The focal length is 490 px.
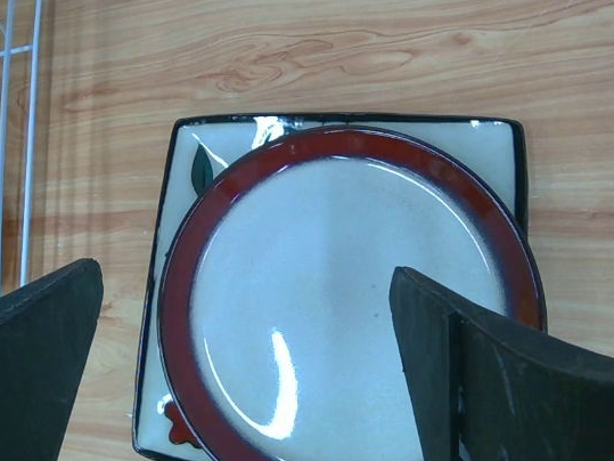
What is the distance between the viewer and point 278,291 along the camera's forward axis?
0.281 meters

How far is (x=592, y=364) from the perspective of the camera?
0.257 feet

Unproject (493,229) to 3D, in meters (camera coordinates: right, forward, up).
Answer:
(0.093, 0.254, 0.000)

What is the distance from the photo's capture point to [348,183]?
0.282m

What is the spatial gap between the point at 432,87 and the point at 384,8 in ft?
0.209

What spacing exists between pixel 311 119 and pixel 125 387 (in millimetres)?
210

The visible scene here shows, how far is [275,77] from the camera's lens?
32.6cm

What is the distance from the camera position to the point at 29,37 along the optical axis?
14.60 inches

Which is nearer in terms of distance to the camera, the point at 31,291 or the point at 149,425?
the point at 31,291

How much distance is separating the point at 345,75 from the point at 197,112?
10.4 cm

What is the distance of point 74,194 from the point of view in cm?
34.2

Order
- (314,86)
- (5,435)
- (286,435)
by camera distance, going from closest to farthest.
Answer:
(5,435), (286,435), (314,86)

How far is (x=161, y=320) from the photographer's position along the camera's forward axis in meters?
0.282

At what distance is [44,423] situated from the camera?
0.357 ft

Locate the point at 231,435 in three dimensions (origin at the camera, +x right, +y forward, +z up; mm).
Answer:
(-42, 267, -112)

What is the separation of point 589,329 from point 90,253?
31.0 cm

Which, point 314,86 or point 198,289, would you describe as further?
point 314,86

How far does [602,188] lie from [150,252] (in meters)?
0.274

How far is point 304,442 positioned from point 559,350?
0.203 metres

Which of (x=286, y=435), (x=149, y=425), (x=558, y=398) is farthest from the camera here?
(x=149, y=425)

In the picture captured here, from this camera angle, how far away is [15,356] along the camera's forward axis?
95mm

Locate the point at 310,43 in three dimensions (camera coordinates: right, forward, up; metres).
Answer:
(0.002, 0.325, 0.125)

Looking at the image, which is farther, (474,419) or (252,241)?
(252,241)
